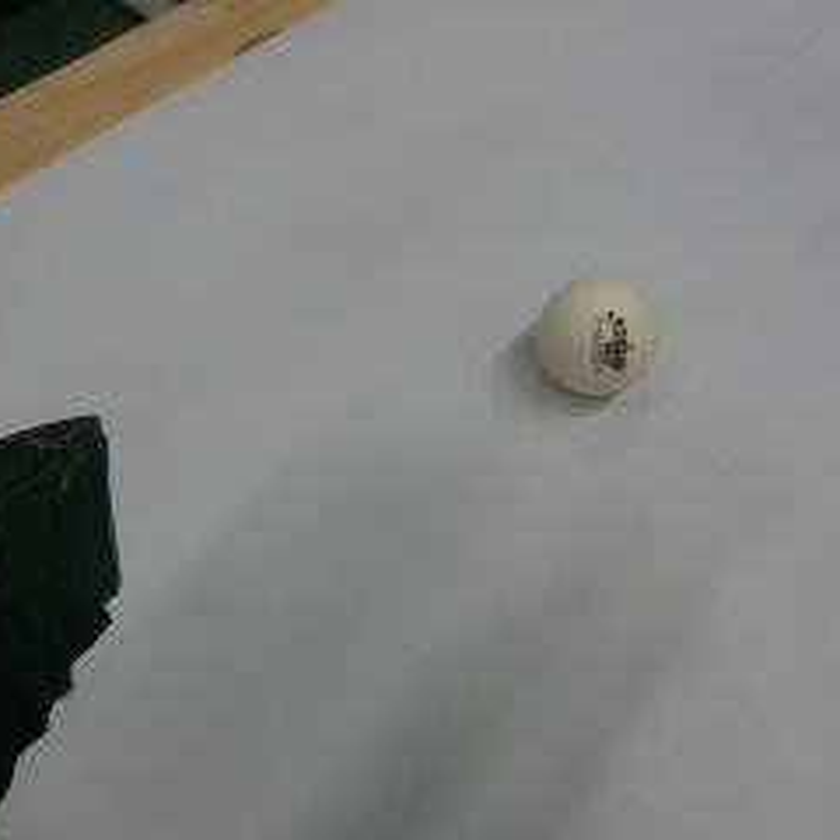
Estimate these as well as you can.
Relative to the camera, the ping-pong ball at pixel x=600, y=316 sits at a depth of 0.239 m.
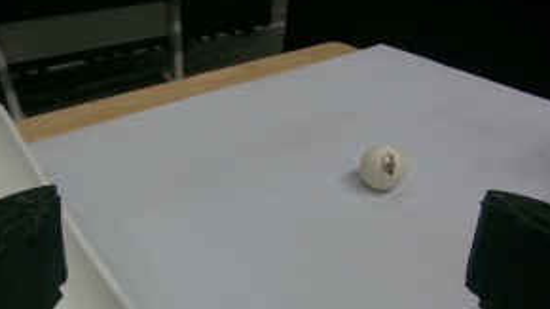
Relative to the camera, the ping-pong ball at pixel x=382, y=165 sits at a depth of 0.352 m.
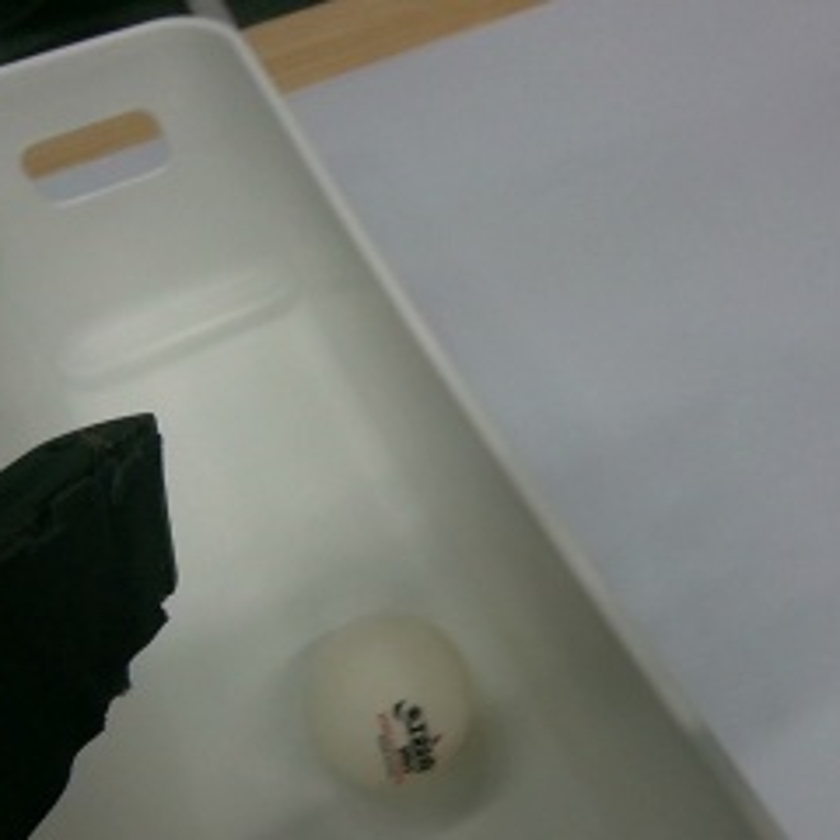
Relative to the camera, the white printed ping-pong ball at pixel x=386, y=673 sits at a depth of 0.171 m.
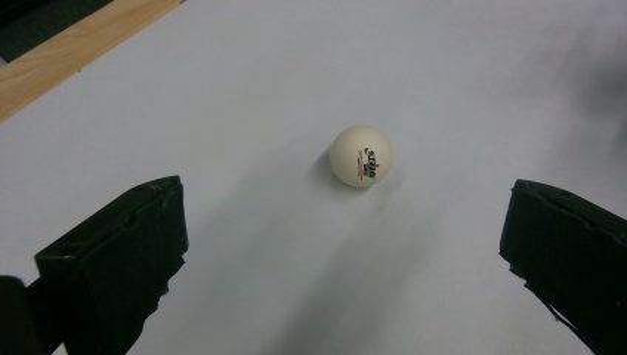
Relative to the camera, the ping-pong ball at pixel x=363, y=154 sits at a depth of 0.190 m.
